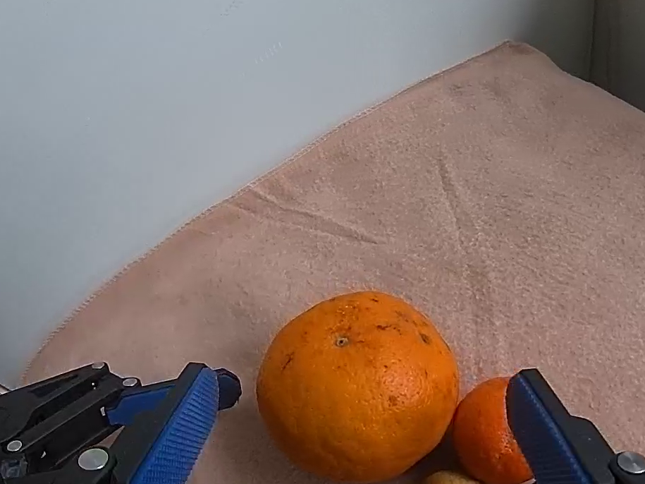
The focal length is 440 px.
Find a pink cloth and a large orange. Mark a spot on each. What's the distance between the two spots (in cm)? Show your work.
Pink cloth: at (565, 236), depth ≈ 19.8 cm
Large orange: at (357, 382), depth ≈ 12.9 cm
Gap in the image plane ≈ 11.4 cm
Depth gap = 19.8 - 12.9 = 6.9 cm
Straight-line distance = √(gap in the image plane² + depth gap²) = √(11.4² + 6.9²) = 13.3 cm
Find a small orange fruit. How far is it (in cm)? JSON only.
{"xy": [487, 449], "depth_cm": 12.8}
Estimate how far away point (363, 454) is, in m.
0.12
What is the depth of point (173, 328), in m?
0.22
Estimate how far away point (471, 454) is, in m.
0.13
